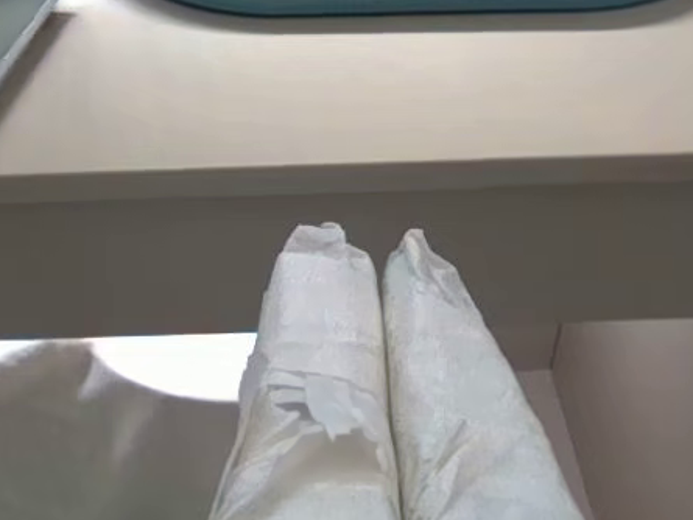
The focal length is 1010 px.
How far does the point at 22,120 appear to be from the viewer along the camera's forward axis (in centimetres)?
44.9

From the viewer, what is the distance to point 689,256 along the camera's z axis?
48.1 centimetres

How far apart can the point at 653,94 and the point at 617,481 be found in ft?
1.414

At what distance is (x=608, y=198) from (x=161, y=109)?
0.200m

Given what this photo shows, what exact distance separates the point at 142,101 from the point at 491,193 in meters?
0.161

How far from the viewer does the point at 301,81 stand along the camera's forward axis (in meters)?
0.479

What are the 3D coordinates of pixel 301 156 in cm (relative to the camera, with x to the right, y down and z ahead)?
(-1.9, -4.2, 43.1)

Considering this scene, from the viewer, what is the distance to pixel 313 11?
52.6 cm

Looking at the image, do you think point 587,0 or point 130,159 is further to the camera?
point 587,0

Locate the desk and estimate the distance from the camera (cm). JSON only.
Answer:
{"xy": [439, 111], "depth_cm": 46.1}

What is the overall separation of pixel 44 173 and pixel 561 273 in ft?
0.772

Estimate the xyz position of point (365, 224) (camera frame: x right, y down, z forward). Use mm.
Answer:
(8, -14, 445)

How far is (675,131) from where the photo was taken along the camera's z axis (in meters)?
0.449

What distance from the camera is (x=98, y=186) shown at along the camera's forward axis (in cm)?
42.6

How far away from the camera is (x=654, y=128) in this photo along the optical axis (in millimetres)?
451

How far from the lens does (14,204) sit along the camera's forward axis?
1.408ft
